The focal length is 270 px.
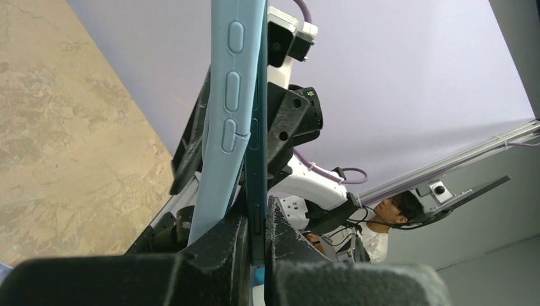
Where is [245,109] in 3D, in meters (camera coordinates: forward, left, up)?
(0.084, 0.009, 0.014)

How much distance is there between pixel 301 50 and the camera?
0.243 metres

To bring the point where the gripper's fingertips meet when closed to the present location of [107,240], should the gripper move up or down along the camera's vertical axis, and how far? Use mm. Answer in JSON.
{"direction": "down", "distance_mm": 128}

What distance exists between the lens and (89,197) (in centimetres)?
48.7

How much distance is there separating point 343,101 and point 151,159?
1.720 feet

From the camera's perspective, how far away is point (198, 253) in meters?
0.074

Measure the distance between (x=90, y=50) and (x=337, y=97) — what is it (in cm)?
62.8

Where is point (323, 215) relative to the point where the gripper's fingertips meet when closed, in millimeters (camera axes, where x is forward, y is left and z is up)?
(397, -107, -96)

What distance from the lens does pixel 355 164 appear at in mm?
798

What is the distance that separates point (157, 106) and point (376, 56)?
601 mm

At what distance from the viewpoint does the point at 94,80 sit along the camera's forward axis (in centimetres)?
62.8

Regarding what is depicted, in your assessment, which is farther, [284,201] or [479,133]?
[479,133]

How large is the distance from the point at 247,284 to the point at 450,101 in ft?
2.661

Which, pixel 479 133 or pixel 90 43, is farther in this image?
pixel 479 133

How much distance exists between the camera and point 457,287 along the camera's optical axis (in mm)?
2671

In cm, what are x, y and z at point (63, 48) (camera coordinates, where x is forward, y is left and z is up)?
(58.3, 45.3, 23.1)

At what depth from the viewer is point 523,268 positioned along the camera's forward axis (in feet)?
8.360

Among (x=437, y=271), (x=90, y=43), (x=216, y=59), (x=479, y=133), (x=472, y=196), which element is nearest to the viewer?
(x=216, y=59)

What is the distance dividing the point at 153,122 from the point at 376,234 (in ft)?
4.221

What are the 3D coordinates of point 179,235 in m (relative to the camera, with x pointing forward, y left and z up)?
(0.528, 0.183, -0.155)

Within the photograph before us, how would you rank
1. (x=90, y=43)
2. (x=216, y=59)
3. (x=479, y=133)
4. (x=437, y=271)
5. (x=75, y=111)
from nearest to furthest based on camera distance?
(x=216, y=59)
(x=75, y=111)
(x=90, y=43)
(x=479, y=133)
(x=437, y=271)

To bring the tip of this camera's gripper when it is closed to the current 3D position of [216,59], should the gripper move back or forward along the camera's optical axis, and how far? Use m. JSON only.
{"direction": "back", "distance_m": 0.071}

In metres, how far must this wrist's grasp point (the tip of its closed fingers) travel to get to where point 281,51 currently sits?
0.154

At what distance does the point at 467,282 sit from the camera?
2.664m

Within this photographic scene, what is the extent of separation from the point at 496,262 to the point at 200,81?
10.940 ft

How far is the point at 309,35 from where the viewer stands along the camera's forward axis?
23.8 cm

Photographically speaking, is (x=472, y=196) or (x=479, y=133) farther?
(x=479, y=133)
